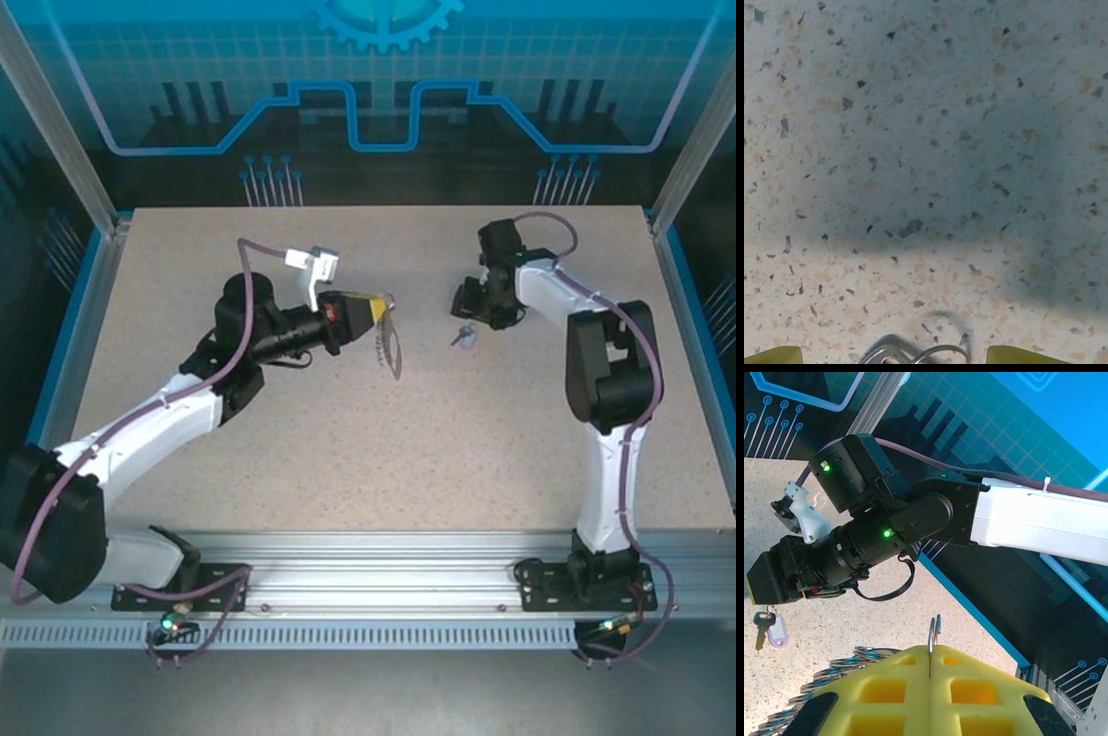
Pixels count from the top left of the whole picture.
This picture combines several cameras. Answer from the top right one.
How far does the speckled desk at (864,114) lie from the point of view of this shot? 4.4 inches or so.
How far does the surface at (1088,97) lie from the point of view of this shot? 4.0 inches or so.
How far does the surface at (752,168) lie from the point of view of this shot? 4.7 inches or so.
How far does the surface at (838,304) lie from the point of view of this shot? 4.7 inches or so.
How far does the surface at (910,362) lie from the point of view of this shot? 4.5 inches or so.
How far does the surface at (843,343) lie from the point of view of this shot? 4.7 inches or so.
